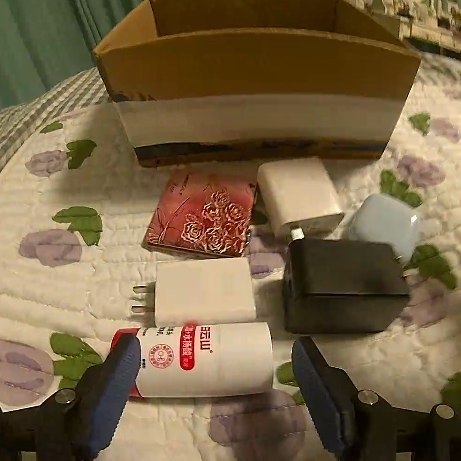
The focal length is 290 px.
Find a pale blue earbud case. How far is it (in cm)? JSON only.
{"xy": [387, 223], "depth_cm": 16.8}
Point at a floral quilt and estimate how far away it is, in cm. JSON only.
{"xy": [459, 237], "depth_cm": 15.7}
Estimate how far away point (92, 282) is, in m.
0.166
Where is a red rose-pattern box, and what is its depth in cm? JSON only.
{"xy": [202, 214], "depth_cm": 19.4}
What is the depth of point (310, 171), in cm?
19.1
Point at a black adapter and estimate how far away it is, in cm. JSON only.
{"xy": [342, 286], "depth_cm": 12.8}
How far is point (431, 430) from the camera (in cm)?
5.5
